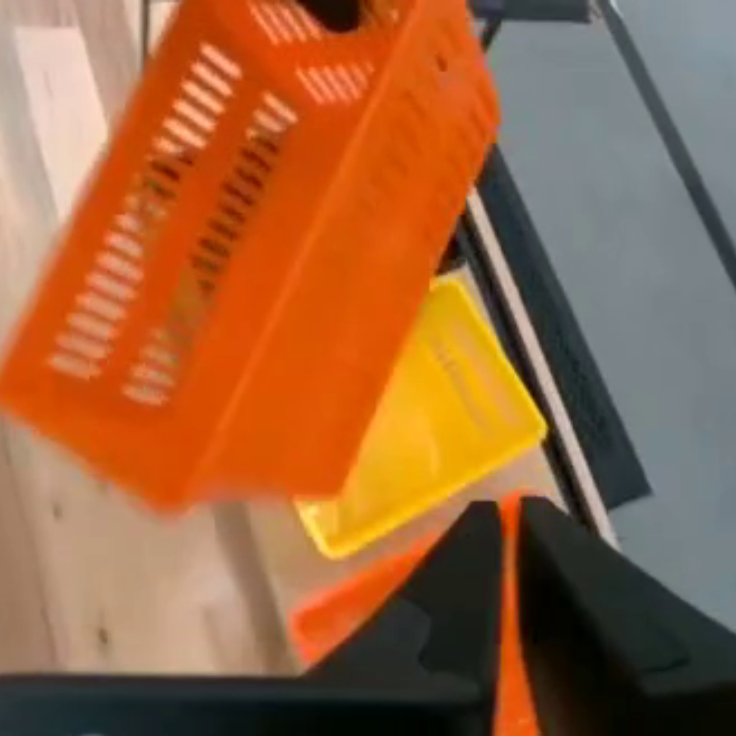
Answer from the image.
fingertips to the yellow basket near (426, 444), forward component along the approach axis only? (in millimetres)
315 mm
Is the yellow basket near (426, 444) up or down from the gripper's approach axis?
down
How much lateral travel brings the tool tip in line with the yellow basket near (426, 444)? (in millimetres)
left 20 mm
